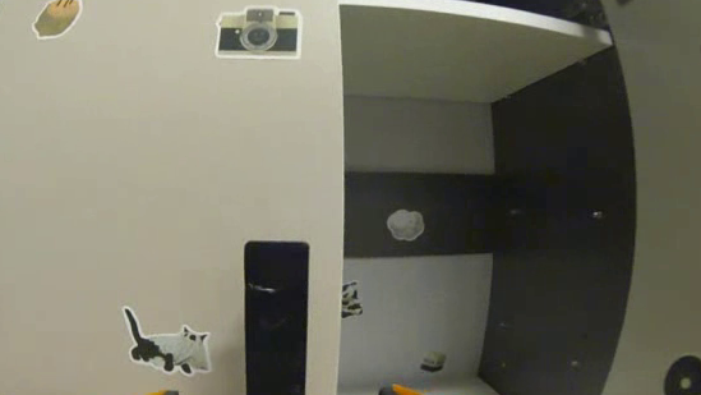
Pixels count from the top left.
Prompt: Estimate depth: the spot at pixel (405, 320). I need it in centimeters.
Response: 55.6

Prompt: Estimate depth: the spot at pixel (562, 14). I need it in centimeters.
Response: 34.4

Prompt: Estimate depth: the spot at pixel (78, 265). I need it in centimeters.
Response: 20.3

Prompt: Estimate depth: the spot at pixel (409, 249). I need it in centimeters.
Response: 55.3

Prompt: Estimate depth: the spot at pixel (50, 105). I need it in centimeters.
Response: 20.1

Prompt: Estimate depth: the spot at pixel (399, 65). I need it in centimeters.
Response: 41.9

